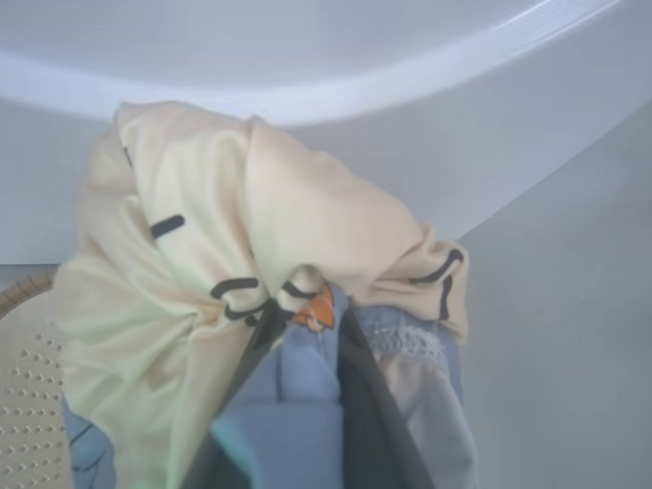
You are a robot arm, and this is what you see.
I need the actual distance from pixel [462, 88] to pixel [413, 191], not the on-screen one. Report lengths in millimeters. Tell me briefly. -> Measured in 3D, the distance from pixel [462, 88] to pixel [413, 191] is 105 millimetres.
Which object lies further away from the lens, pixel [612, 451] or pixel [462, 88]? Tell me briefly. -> Of pixel [612, 451] and pixel [462, 88], the more distant from the viewpoint is pixel [612, 451].
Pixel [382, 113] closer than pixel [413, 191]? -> yes
